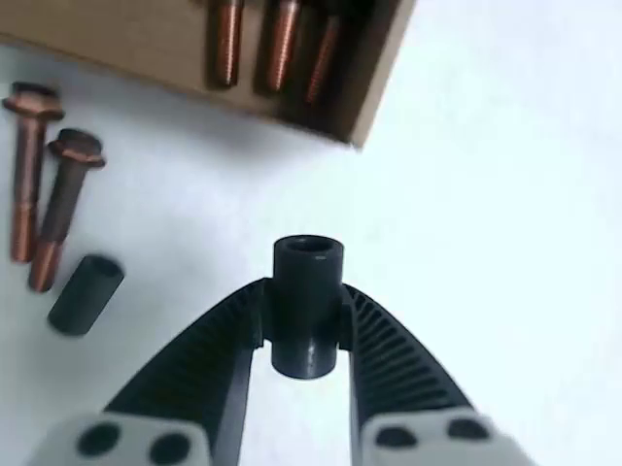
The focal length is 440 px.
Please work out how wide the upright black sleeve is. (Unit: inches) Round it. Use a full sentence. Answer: Side to side, the width of the upright black sleeve is about 1 in.
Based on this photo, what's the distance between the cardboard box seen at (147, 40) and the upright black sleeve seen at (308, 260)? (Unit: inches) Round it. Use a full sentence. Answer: The distance separating the cardboard box and the upright black sleeve is roughly 4 in.
